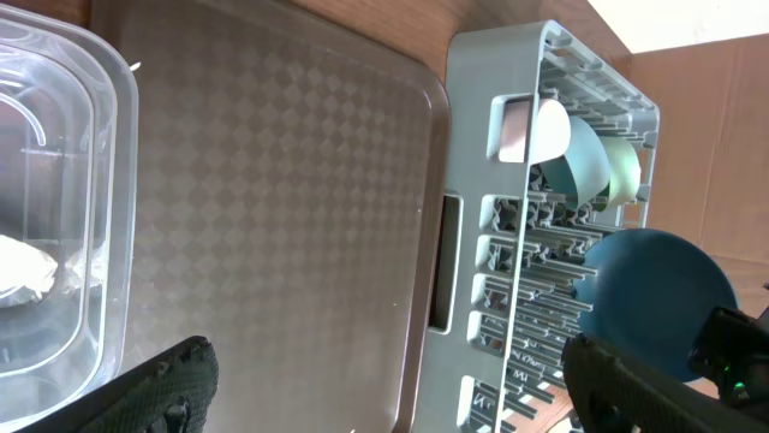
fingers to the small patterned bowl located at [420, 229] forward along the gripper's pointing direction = Not in the image
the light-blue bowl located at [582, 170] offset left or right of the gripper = 22 centimeters right
